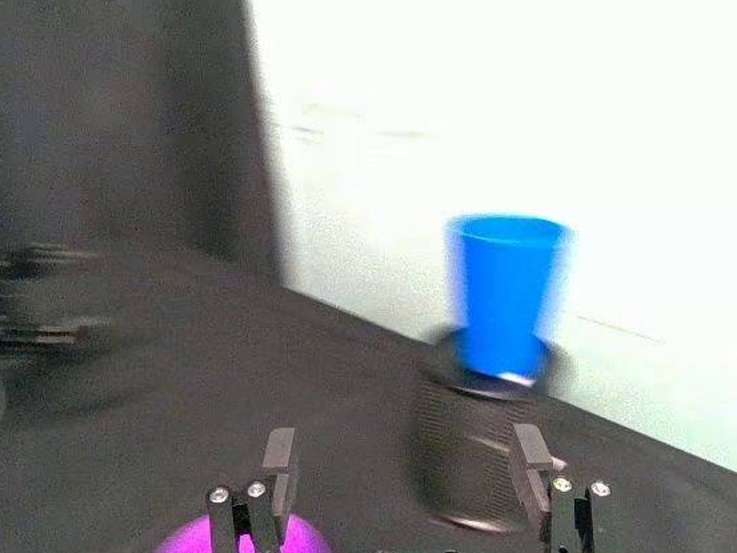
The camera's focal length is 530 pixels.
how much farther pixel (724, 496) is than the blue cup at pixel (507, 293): 2.6 inches
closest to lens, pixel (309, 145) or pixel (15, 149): Pixel (15, 149)
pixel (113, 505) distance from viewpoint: 13.0 inches
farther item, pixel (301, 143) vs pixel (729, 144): Pixel (301, 143)
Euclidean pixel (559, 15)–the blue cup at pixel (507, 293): 19.1 inches
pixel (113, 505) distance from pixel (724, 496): 15.4 inches
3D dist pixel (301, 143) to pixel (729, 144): 27.2 inches
